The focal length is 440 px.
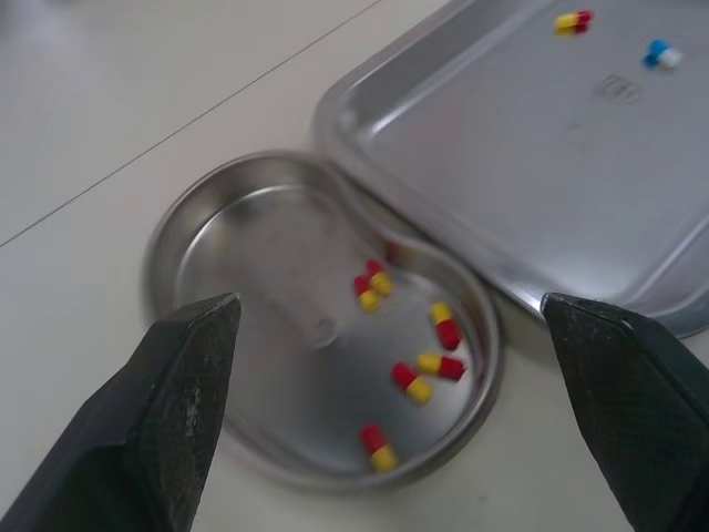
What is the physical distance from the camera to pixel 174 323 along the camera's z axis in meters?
0.07

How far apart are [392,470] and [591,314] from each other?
0.325 feet

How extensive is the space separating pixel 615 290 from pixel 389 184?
0.11m

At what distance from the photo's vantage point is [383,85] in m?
0.26

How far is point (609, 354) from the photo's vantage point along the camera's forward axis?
0.08 metres

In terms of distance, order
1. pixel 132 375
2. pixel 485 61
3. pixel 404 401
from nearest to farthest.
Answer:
pixel 132 375 < pixel 404 401 < pixel 485 61

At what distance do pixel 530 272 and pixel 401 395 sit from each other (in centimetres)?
8.1

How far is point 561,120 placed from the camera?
24.4 centimetres

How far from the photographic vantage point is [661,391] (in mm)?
64

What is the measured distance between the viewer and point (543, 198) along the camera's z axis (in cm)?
21.9

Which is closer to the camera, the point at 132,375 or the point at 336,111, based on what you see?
the point at 132,375

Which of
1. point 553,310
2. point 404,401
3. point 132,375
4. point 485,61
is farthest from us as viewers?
point 485,61

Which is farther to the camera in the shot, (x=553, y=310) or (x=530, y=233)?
(x=530, y=233)

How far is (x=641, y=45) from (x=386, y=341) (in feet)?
0.80

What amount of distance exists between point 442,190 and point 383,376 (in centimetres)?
10.5

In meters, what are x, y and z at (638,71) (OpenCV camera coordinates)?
(0.162, -0.115, 0.254)

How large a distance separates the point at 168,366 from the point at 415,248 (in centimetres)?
14.1

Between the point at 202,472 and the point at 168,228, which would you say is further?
the point at 168,228

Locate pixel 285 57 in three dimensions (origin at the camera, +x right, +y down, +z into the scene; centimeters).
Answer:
(-5.8, -15.9, 32.6)

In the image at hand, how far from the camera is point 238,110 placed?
0.30 m

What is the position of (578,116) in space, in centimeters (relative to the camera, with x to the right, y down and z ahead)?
(12.1, -8.5, 24.3)

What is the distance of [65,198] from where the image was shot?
0.28 metres

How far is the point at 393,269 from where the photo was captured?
0.673 ft
